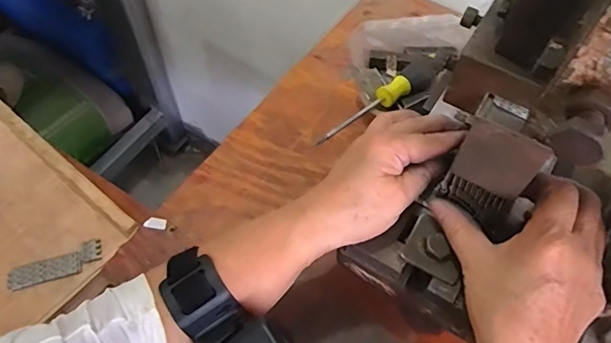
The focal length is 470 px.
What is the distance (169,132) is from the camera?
4.317 feet

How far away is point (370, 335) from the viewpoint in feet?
1.273

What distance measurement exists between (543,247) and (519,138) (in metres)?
0.064

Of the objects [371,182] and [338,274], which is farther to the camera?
[338,274]

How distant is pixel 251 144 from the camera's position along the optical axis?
1.587 ft

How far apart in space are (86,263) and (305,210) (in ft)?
0.880

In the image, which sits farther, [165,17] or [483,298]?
[165,17]

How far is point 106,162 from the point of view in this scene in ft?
3.876

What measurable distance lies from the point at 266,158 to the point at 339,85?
12.1 cm

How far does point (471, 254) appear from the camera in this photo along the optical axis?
0.291m

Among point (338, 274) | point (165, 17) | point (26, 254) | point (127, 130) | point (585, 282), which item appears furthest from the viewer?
point (127, 130)

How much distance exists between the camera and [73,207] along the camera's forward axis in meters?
0.488

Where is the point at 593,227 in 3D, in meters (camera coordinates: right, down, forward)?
(0.170, 0.033, 0.276)

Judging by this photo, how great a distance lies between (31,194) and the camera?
0.497 metres

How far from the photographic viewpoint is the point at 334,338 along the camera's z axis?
0.387 metres

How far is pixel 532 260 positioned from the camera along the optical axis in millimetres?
258

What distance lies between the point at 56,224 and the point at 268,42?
0.552 meters

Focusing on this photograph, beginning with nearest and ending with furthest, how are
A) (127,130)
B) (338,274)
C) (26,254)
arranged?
(338,274) < (26,254) < (127,130)

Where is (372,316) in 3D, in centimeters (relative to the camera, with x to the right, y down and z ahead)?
(5.6, 12.0, 39.1)

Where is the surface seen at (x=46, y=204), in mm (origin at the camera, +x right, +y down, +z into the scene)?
(-266, 34, 490)

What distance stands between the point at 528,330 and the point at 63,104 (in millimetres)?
1131

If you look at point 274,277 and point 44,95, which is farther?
point 44,95

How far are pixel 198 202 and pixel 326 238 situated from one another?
188 millimetres
